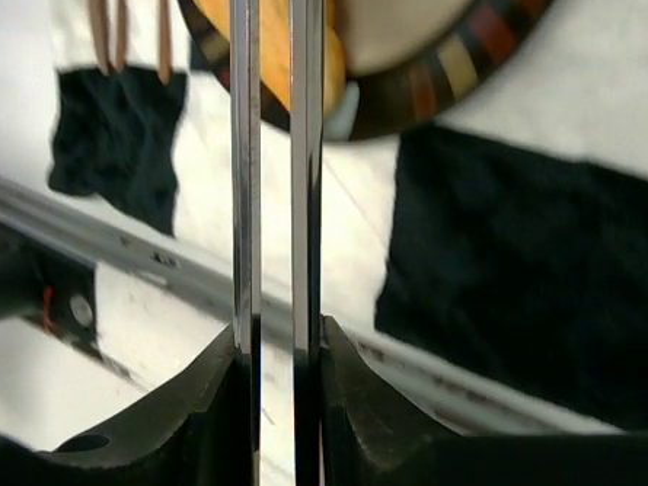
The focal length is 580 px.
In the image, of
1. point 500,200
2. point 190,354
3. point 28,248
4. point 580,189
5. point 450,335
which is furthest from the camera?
point 28,248

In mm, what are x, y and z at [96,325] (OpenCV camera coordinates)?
(-199, 72, 494)

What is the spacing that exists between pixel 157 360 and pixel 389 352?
22.4cm

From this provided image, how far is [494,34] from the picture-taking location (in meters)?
0.218

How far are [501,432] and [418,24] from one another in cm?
19.1

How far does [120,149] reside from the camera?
0.401 metres

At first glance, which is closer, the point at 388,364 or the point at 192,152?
the point at 388,364

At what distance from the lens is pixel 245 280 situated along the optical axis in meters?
0.114

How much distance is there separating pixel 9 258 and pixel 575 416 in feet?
1.564

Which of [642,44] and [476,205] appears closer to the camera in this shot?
[642,44]

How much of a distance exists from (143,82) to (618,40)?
0.280 metres

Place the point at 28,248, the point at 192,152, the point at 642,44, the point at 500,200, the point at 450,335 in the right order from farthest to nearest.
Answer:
1. the point at 28,248
2. the point at 192,152
3. the point at 450,335
4. the point at 500,200
5. the point at 642,44

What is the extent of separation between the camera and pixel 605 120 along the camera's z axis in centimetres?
21.4

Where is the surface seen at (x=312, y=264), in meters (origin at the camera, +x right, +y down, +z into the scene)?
(-0.002, 0.004, 0.112)

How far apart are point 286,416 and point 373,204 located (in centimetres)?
16.5

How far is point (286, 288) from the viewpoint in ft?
1.113

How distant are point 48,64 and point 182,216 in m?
0.195

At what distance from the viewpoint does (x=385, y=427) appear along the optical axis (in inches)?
3.04

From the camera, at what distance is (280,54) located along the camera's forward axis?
0.822ft

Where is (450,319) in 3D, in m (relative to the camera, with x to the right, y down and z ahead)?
(0.059, 0.036, 0.271)

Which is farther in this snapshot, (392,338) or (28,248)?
(28,248)

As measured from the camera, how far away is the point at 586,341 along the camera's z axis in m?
0.235

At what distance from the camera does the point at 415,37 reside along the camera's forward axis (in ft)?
0.810
